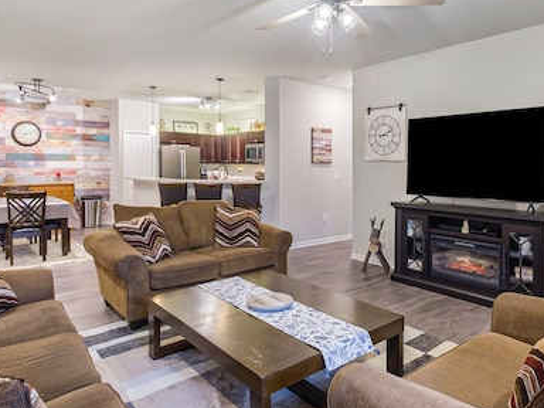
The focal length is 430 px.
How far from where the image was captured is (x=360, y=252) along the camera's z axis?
556cm

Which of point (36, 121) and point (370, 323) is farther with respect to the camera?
point (36, 121)

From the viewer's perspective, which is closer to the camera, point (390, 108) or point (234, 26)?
point (234, 26)

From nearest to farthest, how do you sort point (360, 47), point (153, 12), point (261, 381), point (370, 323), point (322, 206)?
point (261, 381) → point (370, 323) → point (153, 12) → point (360, 47) → point (322, 206)

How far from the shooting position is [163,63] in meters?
5.41

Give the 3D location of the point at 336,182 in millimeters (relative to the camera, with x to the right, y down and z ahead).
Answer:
(1076, -371, 6885)

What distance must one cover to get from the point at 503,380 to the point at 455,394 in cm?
25

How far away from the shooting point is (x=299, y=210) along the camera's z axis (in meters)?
6.45

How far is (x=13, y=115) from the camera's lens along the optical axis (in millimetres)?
8177

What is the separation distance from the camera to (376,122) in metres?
5.25

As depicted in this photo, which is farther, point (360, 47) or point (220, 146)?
point (220, 146)

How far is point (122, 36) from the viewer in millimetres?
4307

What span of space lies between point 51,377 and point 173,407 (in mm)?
764

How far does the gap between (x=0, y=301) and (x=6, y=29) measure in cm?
299

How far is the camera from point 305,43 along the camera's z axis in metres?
4.30

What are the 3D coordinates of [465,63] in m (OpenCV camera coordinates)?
(2.05, -1.49, 4.22)

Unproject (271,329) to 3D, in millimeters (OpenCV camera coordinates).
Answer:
(7, 635, 2243)

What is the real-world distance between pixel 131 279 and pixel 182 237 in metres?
0.91

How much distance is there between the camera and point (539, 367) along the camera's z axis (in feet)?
4.14

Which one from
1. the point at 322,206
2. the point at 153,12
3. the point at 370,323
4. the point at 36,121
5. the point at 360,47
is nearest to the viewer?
the point at 370,323

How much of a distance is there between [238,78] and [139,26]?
7.96 feet

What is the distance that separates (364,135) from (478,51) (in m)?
1.73

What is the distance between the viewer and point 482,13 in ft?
10.9
